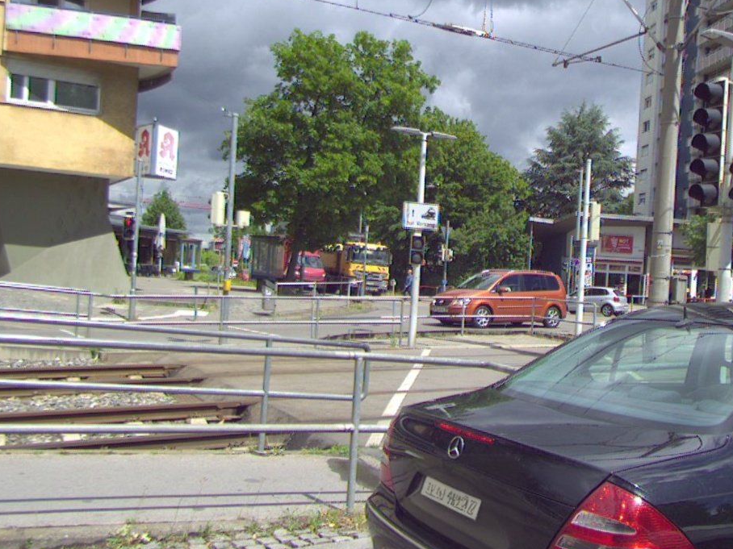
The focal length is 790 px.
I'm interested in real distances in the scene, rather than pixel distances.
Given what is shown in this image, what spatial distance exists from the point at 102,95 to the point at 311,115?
337 inches

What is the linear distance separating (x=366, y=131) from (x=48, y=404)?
23551 millimetres

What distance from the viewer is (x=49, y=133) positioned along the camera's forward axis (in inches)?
956

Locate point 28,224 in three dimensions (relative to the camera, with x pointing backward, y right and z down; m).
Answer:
(-25.30, -10.40, -1.47)

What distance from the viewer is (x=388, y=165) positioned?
106ft

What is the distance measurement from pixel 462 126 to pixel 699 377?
6360 centimetres

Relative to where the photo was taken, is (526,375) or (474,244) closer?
(526,375)

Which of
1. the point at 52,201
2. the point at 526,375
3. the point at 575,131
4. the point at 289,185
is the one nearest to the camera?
the point at 526,375

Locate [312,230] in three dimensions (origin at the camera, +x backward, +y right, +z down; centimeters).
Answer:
(-3372, -223, -177)

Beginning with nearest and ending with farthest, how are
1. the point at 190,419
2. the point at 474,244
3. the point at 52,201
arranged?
the point at 190,419, the point at 52,201, the point at 474,244

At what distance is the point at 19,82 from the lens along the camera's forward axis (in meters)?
24.1

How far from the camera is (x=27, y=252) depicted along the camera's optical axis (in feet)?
83.1

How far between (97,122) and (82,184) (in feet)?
7.13

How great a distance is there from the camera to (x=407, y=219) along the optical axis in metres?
15.5

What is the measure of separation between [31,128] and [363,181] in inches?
485

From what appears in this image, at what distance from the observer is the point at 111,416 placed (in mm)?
8466

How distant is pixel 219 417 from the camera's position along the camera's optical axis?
29.2ft

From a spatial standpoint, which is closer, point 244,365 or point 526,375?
point 526,375

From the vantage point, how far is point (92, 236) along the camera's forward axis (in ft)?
84.3

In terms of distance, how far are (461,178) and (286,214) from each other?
30.6m

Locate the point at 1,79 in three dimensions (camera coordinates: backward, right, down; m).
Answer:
(-23.83, -10.54, -5.42)

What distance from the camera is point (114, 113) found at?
24993 millimetres

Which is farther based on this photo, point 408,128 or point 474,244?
point 474,244
